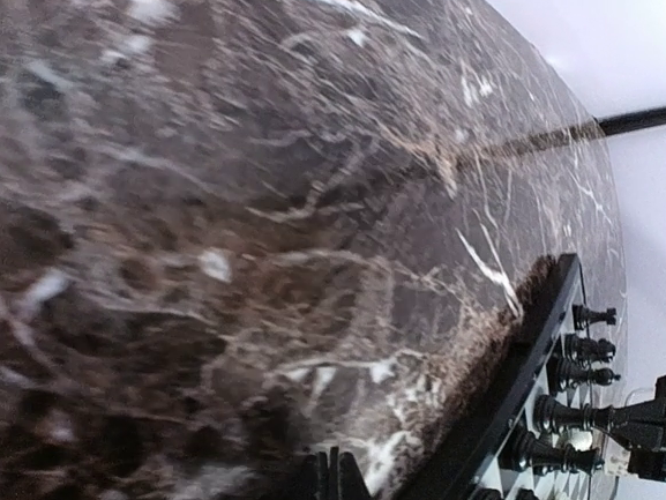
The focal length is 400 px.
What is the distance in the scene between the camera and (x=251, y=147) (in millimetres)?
93

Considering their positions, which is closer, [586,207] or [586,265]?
[586,265]

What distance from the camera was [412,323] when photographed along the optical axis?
0.129 m

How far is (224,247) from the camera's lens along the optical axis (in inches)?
3.40

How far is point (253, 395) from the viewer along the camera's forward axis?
0.285 feet

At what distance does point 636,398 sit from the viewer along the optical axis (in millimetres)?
421

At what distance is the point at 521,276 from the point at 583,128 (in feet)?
1.119

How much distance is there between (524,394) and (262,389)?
4.90 inches

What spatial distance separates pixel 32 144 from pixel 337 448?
105 mm

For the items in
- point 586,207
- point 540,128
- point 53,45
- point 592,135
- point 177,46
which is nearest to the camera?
point 53,45

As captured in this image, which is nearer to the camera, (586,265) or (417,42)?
(417,42)

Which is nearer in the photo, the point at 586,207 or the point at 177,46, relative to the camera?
the point at 177,46

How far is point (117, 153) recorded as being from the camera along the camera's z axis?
71 mm

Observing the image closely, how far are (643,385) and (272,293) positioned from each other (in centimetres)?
83.5

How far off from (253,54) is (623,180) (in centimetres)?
78.6

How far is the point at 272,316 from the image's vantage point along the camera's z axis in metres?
0.093

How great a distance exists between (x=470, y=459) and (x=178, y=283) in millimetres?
119

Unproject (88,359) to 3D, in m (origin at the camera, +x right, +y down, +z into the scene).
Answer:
(-0.046, 0.021, 0.063)

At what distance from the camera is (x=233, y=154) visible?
0.295 ft

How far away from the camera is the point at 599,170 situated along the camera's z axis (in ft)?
1.513

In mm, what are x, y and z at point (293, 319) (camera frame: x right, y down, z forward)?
(-10, 17, 97)

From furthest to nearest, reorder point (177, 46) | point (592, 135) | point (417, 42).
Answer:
point (592, 135), point (417, 42), point (177, 46)

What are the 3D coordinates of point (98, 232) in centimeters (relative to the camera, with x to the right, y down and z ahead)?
(-4.5, -0.4, 6.8)
